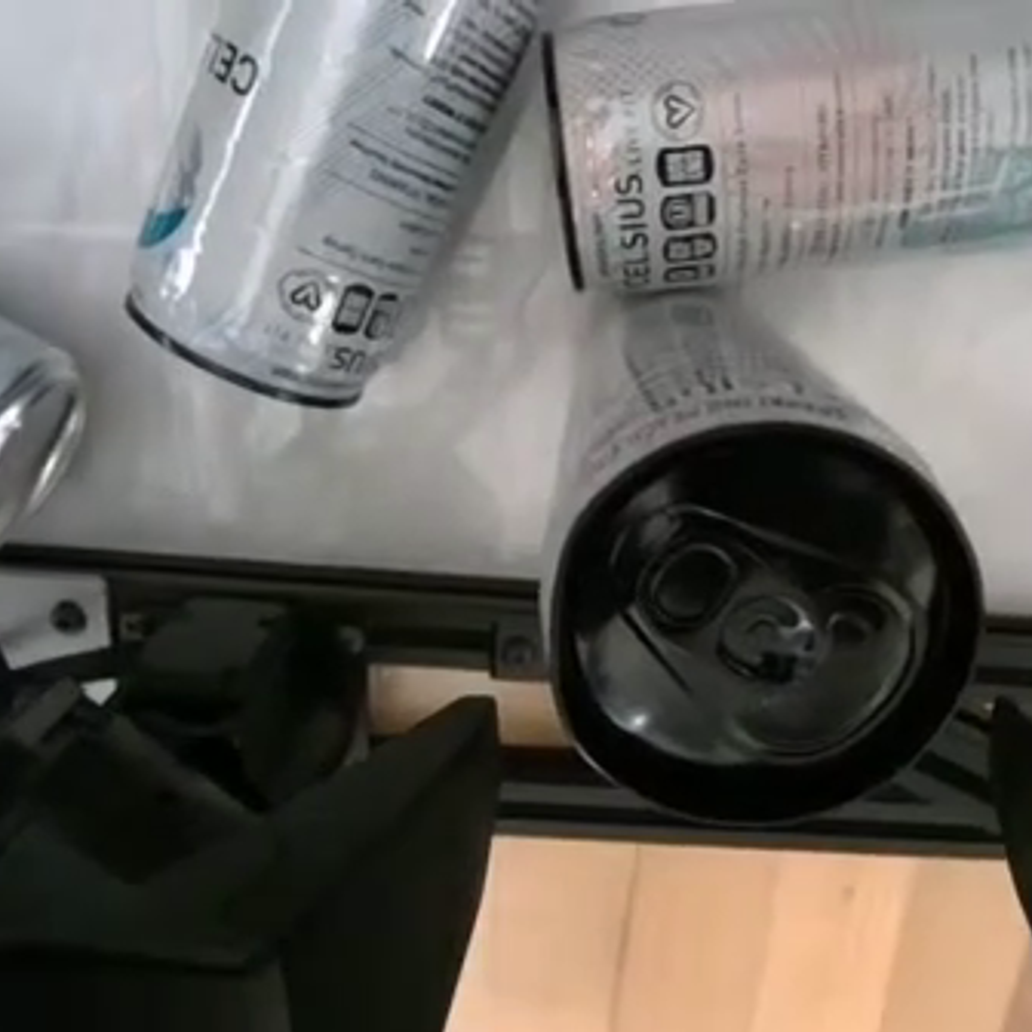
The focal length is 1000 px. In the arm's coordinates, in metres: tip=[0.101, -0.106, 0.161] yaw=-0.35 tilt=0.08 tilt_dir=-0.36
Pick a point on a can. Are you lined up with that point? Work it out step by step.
Can: at (757, 615)
Where the gripper would land: (715, 667)
Offset right in the picture ≈ 0.005 m
Offset up in the picture ≈ 0.007 m
Picture right, in the arm's axes = (cos(yaw), sin(yaw)) = (cos(-0.35), sin(-0.35)) = (0.939, -0.343)
Picture up, in the arm's axes = (-sin(yaw), cos(yaw)) = (0.343, 0.939)
Move = offset right · picture right + offset up · picture up = 0.005 · (0.939, -0.343) + 0.007 · (0.343, 0.939) = (0.007, 0.005) m
Target = tip + move = (0.101, -0.106) + (0.007, 0.005) = (0.108, -0.101) m
Length of the move = √(0.007² + 0.005²) = 0.009 m
Lined up (within 0.02 m)? 0.009 < 0.02, so yes
